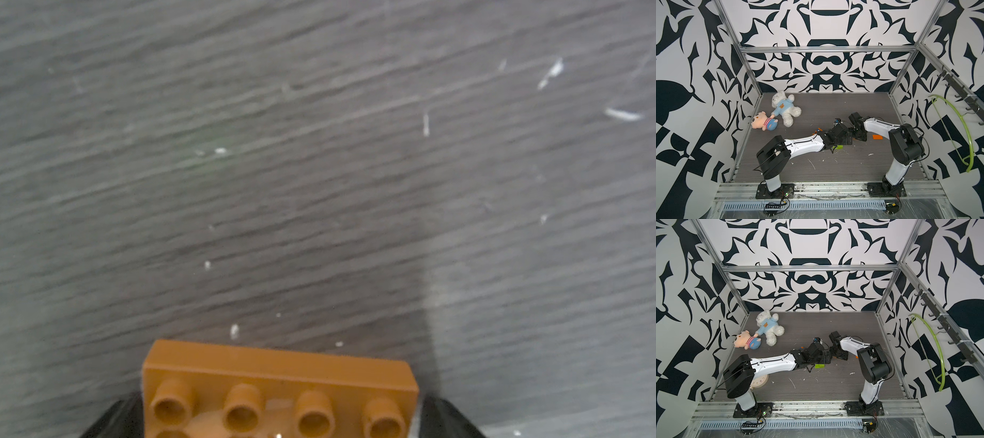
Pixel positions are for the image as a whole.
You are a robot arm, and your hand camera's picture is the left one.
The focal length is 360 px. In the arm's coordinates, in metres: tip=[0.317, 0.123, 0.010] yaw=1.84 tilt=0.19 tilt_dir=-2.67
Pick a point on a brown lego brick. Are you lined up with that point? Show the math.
Brown lego brick: at (276, 432)
Where the gripper would land: (295, 416)
Error right in the image ≈ -0.004 m
Error up in the image ≈ 0.004 m
Image right, in the arm's axes = (cos(yaw), sin(yaw)) = (cos(1.84), sin(1.84)) = (-0.266, 0.964)
Image up, in the arm's axes = (-sin(yaw), cos(yaw)) = (-0.964, -0.266)
Move = error right × image right + error up × image up = -0.004 × (-0.266, 0.964) + 0.004 × (-0.964, -0.266) = (-0.003, -0.005) m
New position = tip + move = (0.317, 0.123) + (-0.003, -0.005) = (0.314, 0.118) m
Distance to move = √((-0.003)² + (-0.005)²) = 0.006 m
Lined up (within 0.02 m)? 0.006 < 0.02, so yes
